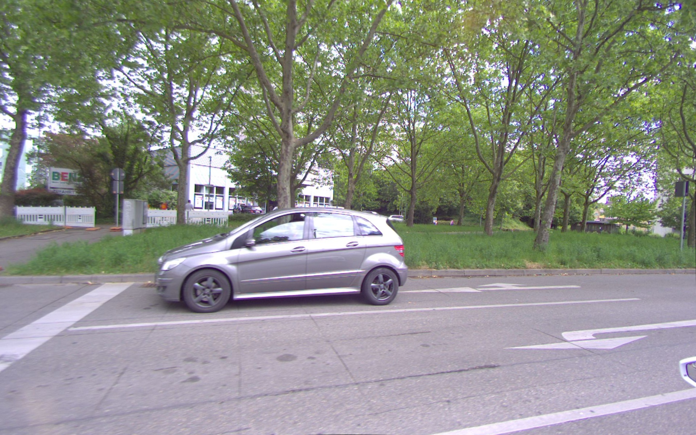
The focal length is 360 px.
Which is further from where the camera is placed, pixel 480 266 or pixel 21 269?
pixel 480 266

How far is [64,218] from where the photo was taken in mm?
18459

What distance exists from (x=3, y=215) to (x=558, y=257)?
21892 mm

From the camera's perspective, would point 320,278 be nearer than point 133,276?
Yes

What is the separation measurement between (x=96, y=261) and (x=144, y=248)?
1.79 meters

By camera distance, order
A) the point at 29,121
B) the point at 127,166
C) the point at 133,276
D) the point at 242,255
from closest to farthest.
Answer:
the point at 242,255, the point at 133,276, the point at 29,121, the point at 127,166

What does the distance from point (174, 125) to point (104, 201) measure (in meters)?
12.2

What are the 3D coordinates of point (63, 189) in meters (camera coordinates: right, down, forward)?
(-18.84, -1.95, 23.40)

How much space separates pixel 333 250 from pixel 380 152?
1145 inches

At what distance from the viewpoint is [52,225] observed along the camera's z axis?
53.0 ft

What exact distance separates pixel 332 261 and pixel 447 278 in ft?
13.2

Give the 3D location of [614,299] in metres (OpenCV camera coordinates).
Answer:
(5.16, 1.49, 6.97)

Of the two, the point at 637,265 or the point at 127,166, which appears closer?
the point at 637,265

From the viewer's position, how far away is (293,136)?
32.4 ft

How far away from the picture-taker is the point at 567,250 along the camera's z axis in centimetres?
1210

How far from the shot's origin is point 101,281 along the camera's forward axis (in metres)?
6.88

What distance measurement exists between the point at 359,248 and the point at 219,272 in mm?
2203

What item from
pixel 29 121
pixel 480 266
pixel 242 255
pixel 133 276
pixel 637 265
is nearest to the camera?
pixel 242 255

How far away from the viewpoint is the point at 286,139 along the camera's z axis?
32.0 ft

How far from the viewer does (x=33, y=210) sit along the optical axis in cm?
1815

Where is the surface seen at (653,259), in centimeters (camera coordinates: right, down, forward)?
(1069, 132, 1261)

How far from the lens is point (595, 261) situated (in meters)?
11.5

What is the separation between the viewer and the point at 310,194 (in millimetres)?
56608
